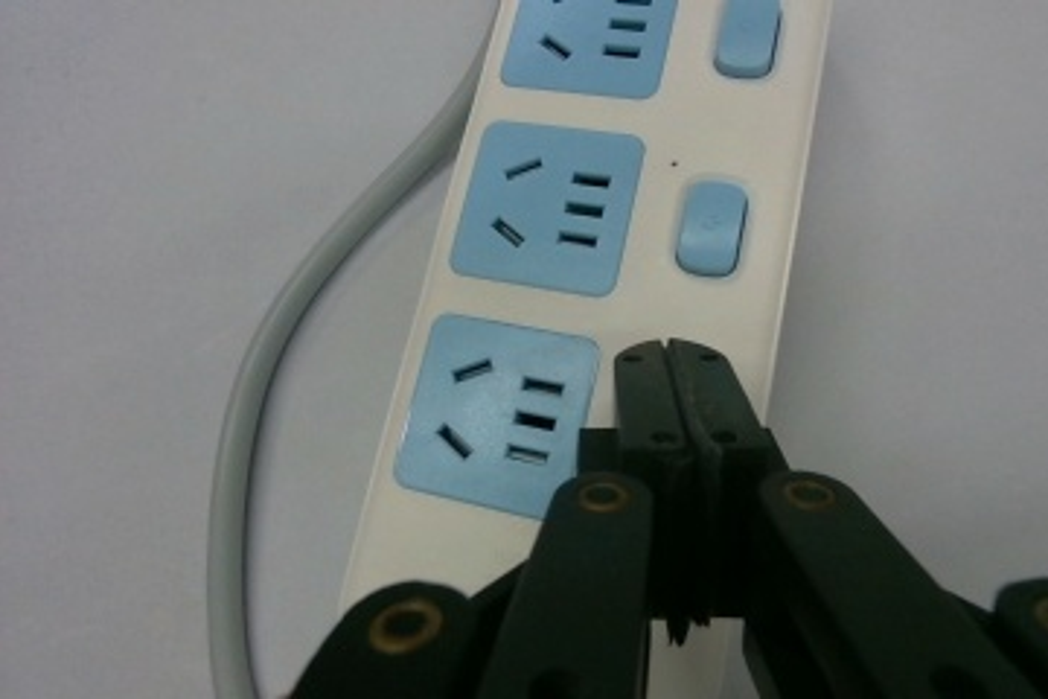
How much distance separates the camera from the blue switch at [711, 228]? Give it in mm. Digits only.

118

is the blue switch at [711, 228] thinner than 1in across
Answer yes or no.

Yes.

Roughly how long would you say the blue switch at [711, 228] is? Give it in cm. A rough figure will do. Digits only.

2

